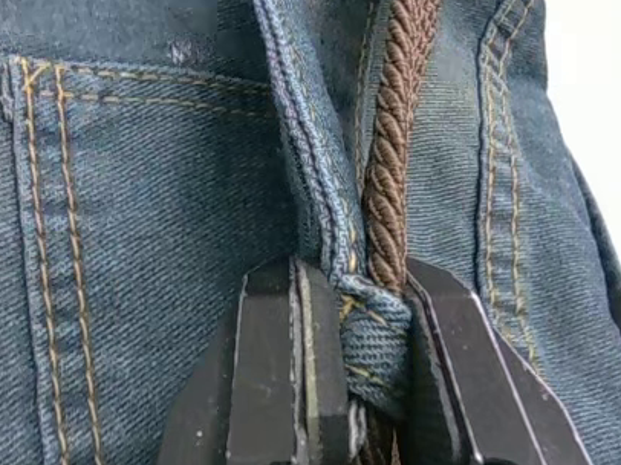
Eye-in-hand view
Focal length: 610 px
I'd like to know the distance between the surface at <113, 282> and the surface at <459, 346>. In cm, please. 5.8 centimeters
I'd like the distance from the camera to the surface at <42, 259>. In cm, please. 9.6 centimeters
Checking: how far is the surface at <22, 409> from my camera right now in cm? 8.6 centimeters
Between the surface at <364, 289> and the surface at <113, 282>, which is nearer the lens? The surface at <364, 289>
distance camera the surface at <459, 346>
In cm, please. 6.8 centimeters
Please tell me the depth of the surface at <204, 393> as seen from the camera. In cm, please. 6.3 centimeters
